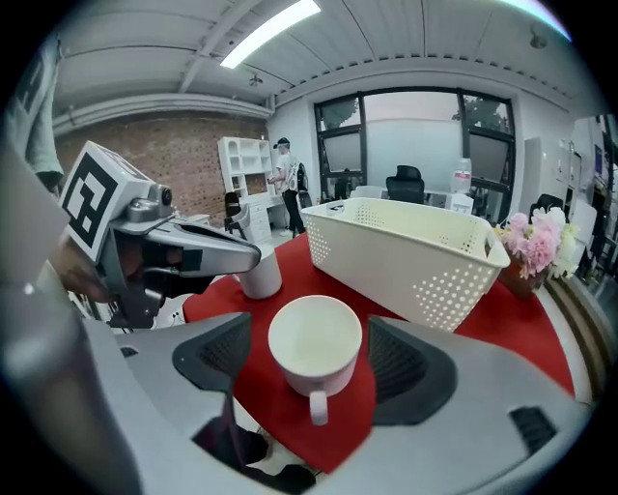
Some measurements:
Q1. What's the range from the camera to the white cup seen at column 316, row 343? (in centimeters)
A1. About 10.4 cm.

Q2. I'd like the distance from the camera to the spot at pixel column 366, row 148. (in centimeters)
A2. About 220.6 cm.

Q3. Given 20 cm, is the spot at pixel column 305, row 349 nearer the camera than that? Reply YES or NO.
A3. YES.

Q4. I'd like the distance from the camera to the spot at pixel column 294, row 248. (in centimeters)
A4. About 47.1 cm.

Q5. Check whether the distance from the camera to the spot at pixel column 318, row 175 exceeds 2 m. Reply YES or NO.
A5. YES.

